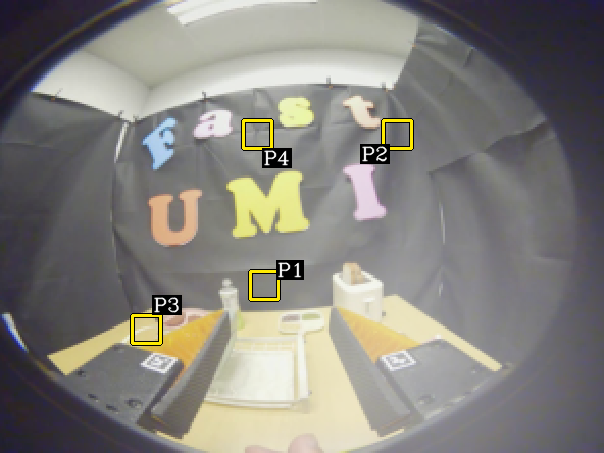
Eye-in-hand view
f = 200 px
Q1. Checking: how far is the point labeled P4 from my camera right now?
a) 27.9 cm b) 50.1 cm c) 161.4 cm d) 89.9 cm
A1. d

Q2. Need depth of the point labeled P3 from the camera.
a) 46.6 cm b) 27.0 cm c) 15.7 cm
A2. a

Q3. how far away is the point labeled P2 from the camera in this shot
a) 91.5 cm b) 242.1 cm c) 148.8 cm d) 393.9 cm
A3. a

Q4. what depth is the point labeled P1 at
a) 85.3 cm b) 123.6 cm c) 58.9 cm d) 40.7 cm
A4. a

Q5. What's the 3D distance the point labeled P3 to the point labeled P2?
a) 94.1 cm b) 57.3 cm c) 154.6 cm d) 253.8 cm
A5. c

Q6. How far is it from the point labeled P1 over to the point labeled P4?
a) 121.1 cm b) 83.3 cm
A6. b

